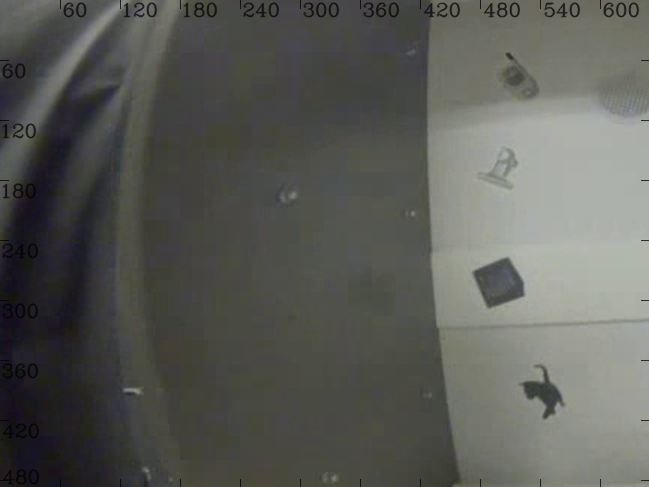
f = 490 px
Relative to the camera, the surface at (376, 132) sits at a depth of 35.2 cm.
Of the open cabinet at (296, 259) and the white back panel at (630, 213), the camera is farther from the white back panel.
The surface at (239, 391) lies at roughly 20.6 cm from the camera.
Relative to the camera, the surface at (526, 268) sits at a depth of 37.9 cm.
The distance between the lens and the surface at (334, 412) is 26.3 cm.
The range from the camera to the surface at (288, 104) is 26.1 cm.
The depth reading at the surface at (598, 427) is 33.4 cm.
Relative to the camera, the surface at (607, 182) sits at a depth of 35.0 cm.
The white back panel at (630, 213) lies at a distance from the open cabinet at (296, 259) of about 26.9 cm.
